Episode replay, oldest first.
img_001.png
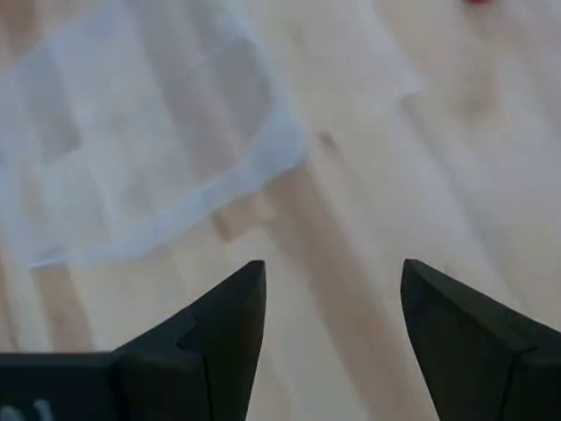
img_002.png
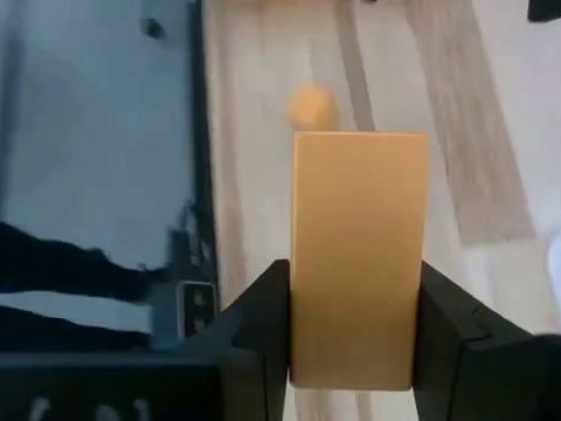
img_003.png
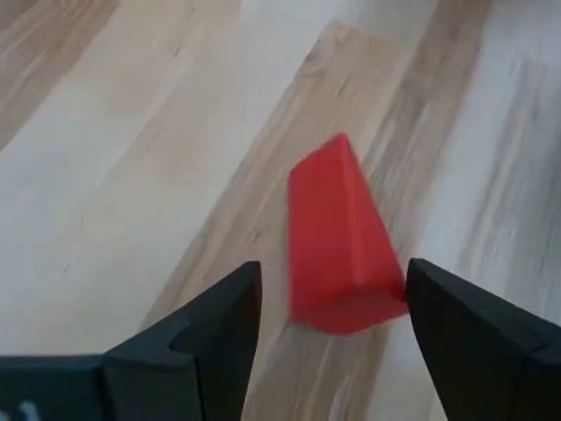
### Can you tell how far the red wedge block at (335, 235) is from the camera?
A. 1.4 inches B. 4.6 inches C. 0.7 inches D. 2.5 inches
B

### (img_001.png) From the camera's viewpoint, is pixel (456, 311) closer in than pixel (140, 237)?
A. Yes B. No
A

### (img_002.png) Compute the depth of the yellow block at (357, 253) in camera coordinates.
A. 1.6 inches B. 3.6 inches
B

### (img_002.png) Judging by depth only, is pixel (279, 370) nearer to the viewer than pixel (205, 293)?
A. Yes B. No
A

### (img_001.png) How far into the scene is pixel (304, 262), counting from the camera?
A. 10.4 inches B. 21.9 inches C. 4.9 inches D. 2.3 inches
A

